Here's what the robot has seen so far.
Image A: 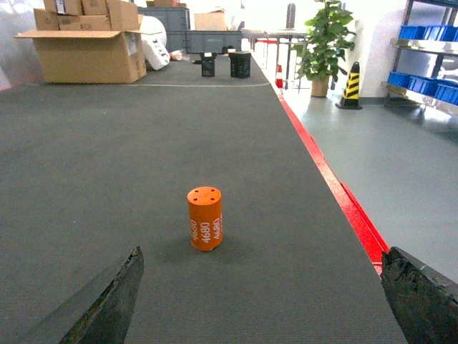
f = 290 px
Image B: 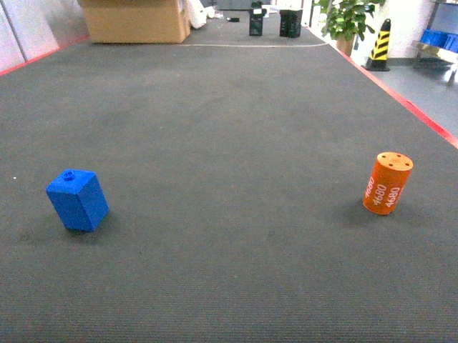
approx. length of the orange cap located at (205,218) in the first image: 90 millimeters
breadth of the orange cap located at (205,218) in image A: 43 millimeters
